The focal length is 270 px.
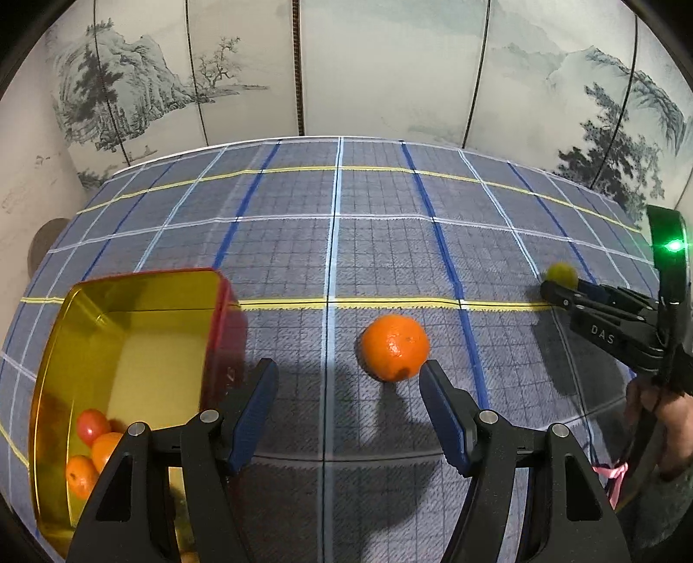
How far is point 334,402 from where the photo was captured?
154 mm

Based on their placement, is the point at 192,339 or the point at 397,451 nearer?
the point at 397,451

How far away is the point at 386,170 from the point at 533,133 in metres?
0.644

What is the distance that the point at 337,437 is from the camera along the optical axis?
14.1 centimetres

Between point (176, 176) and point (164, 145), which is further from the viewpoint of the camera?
point (164, 145)

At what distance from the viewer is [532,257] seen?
0.237 meters

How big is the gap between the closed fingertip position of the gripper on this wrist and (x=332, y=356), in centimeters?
4.4

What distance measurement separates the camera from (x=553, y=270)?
0.196m

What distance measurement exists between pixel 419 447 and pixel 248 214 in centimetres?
26.5

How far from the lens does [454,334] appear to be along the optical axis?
0.183 m

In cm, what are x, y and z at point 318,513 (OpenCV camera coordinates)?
(-1.6, 12.4, 11.1)

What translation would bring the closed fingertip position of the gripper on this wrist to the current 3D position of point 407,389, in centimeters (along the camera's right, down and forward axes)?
(3.9, 2.7, 2.8)

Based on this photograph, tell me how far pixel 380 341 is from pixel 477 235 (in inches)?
7.09

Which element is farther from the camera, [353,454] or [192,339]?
[192,339]

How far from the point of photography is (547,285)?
193 millimetres

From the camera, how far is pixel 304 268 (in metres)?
0.219

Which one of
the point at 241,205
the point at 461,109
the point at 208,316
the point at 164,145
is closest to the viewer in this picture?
the point at 208,316

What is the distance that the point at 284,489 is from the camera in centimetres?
11.9

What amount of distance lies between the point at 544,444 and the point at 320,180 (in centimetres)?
32.7

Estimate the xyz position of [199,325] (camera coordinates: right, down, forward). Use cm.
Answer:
(-11.3, 2.5, 18.0)

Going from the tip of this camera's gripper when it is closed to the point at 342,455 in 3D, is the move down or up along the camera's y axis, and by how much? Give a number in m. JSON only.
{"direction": "down", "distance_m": 0.059}

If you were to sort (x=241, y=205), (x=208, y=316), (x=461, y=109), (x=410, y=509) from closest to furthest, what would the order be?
(x=410, y=509), (x=208, y=316), (x=241, y=205), (x=461, y=109)

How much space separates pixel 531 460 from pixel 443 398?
4.2cm

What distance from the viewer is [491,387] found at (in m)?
0.157

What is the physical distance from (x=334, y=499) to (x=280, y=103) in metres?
0.875

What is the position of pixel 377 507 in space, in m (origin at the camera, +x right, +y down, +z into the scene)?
(0.017, 0.121, 0.114)

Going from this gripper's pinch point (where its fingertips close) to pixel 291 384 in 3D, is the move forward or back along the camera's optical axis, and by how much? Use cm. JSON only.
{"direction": "forward", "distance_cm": 2.9}
